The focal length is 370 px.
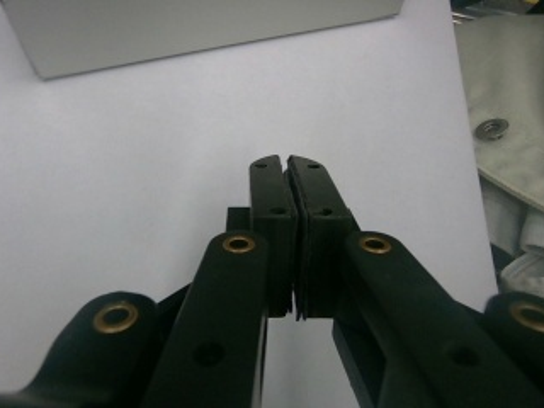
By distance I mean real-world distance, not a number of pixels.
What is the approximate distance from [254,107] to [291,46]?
0.037 meters

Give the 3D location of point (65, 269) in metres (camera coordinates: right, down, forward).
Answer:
(-0.066, 0.021, 0.115)

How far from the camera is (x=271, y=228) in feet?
0.244

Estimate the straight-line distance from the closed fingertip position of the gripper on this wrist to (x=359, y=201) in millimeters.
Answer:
47

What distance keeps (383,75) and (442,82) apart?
0.029 meters

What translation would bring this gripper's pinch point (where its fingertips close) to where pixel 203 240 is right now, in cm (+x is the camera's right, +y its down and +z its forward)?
(-2.5, 1.7, 1.8)

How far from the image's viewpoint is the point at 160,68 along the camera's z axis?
146 mm

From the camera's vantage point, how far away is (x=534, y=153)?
0.686 feet

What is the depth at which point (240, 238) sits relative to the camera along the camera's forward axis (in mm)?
70

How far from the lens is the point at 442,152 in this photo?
15.7cm

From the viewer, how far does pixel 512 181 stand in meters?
0.205

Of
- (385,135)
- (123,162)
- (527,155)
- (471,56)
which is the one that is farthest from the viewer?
(471,56)

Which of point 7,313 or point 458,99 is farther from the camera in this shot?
point 458,99

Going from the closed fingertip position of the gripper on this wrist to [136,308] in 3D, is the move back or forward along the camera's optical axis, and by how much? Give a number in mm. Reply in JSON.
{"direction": "back", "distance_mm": 53}

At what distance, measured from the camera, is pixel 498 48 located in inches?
9.99

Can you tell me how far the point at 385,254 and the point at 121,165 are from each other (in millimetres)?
100

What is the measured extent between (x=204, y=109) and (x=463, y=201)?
110mm

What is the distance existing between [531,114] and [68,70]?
0.808 ft

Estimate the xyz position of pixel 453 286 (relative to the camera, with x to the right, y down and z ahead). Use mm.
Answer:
(67, 30, 137)

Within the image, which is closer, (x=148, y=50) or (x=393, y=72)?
(x=148, y=50)

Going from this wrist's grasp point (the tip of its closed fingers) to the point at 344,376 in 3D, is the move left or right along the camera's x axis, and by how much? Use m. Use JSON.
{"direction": "right", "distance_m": 0.022}

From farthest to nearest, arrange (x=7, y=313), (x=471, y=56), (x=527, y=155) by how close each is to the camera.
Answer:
1. (x=471, y=56)
2. (x=527, y=155)
3. (x=7, y=313)

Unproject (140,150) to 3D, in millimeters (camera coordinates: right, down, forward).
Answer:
(-48, -19, 132)

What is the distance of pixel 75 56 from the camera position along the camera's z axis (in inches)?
5.33

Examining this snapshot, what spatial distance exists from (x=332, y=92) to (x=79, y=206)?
0.355ft

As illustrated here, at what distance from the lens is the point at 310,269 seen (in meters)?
0.073

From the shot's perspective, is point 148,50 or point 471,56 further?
point 471,56
